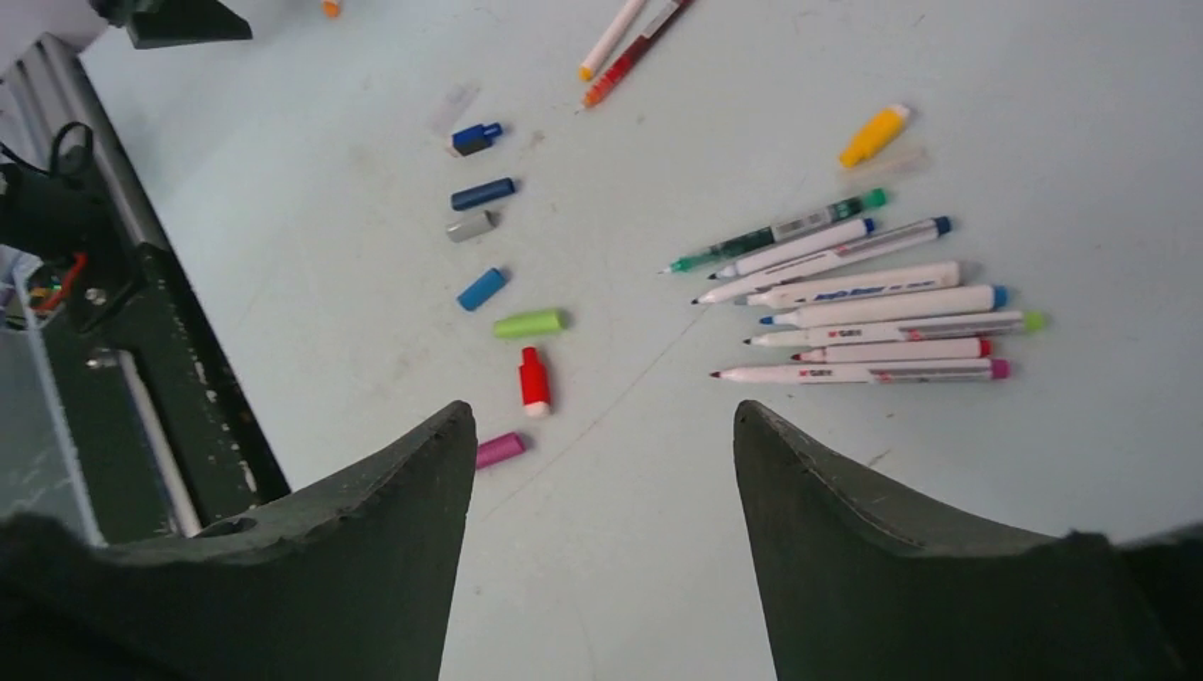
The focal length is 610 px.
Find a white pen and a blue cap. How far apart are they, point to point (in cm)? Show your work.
White pen: pixel (921, 233), depth ≈ 29.9 cm
Blue cap: pixel (490, 283), depth ≈ 37.3 cm
Difference across the image ≈ 22.7 cm
Depth difference = 37.3 - 29.9 = 7.4 cm
Distance = √(difference across the image² + depth difference²) = √(22.7² + 7.4²) = 23.9 cm
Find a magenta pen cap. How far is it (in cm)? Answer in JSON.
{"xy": [502, 447], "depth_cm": 33.6}
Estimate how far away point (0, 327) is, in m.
0.52
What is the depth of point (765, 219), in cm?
33.7
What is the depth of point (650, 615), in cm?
29.7
